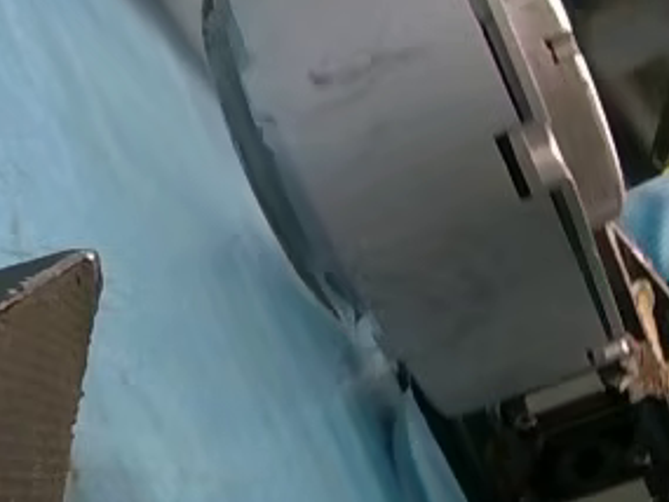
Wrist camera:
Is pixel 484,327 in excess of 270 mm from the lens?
No.

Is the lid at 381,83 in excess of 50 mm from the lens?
Yes.

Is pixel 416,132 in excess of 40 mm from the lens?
Yes.

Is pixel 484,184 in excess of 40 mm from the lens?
Yes.

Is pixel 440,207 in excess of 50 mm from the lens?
Yes.

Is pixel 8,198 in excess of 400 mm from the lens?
No.

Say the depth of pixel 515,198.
That's 101 mm.

